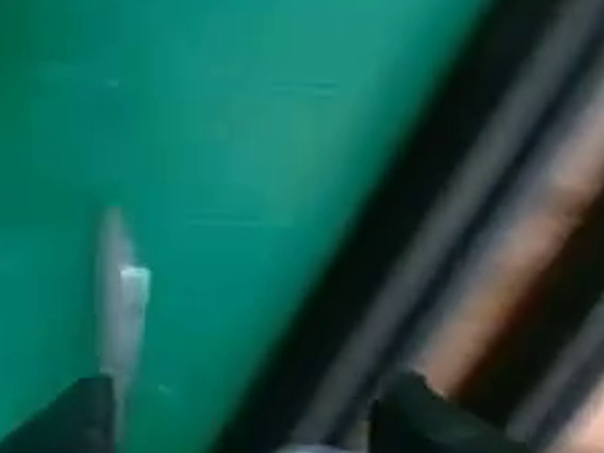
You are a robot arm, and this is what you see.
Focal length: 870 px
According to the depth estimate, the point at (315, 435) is 0.17 meters from the camera.
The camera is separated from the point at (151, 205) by 0.15 meters.
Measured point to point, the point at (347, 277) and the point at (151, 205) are 0.04 meters apart.
